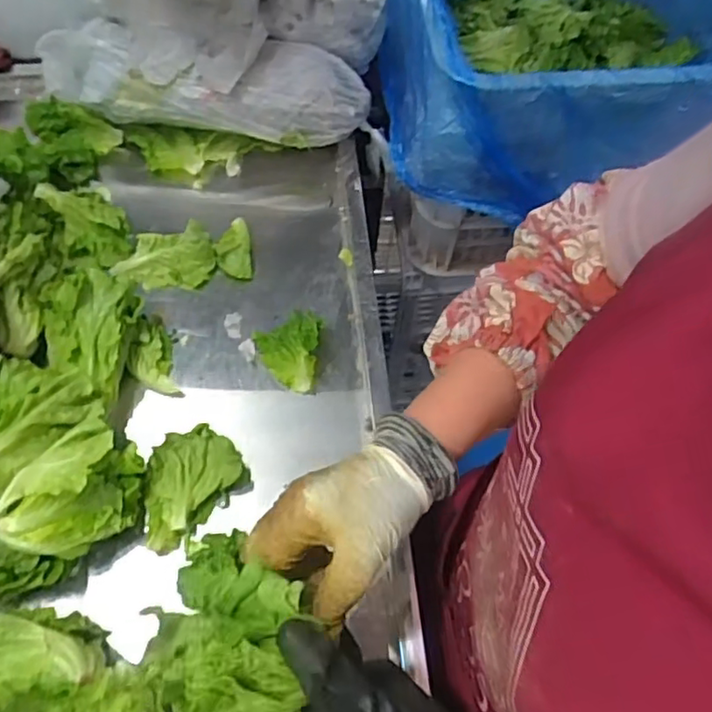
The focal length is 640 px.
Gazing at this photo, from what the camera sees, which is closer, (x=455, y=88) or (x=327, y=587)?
(x=327, y=587)

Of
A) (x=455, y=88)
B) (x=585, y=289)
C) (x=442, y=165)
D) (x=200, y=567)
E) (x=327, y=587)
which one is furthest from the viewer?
(x=442, y=165)

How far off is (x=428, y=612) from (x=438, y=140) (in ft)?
1.520

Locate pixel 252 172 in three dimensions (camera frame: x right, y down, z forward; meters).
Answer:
(-0.117, -0.209, 0.727)

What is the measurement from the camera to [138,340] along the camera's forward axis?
0.599 m

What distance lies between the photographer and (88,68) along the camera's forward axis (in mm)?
657

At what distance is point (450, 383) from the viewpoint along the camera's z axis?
396mm

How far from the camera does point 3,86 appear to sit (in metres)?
0.753

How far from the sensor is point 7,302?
0.563 metres

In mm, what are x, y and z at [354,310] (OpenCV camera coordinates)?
(-2, -45, 638)

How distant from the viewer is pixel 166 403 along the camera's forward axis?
0.596 meters

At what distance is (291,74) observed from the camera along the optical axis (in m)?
0.653

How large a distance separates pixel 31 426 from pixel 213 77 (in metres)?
0.382

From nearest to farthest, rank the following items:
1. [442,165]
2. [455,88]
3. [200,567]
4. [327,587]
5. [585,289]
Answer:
[327,587] < [585,289] < [200,567] < [455,88] < [442,165]

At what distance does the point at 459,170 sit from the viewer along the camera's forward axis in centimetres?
68.2

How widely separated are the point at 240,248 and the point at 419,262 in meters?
0.318

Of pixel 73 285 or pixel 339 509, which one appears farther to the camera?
pixel 73 285

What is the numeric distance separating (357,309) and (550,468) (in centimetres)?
36.8

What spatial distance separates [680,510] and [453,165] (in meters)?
0.523

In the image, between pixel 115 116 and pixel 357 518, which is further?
pixel 115 116

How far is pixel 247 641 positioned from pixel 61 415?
0.279 meters

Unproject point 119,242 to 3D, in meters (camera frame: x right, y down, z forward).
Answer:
(-0.236, -0.114, 0.637)

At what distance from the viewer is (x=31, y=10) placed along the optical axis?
2.393 feet
